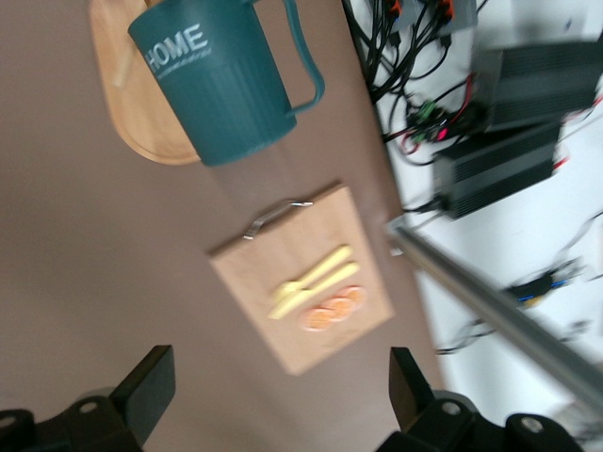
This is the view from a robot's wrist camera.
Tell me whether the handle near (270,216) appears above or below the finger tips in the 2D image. above
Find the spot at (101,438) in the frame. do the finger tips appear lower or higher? higher
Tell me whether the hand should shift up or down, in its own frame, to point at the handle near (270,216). up
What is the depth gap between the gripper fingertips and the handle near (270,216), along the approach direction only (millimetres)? 410 mm
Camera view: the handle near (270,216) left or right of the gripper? left
